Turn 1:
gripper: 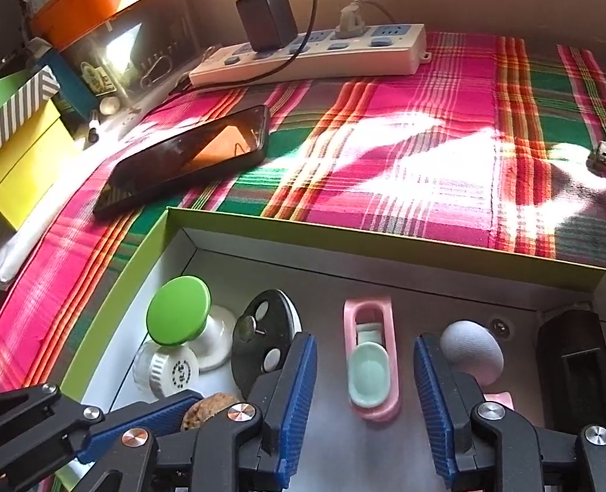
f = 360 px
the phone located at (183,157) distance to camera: 267 millimeters
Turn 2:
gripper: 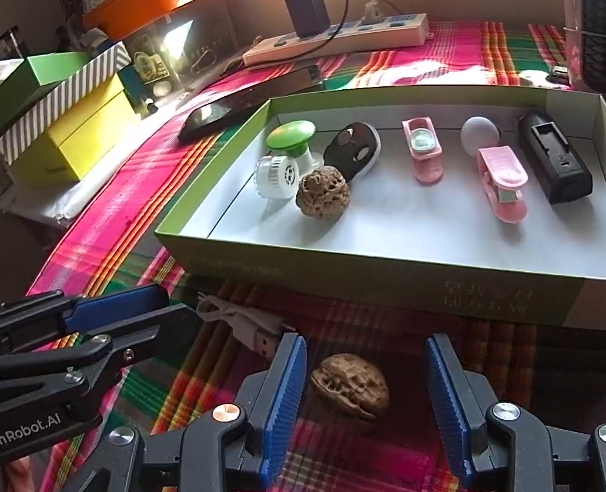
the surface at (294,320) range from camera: 167 millimeters
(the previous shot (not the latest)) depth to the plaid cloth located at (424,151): 204 millimeters
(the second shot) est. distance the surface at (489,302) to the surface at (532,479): 82 millimeters
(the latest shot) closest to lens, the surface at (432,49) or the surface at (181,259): The surface at (181,259)
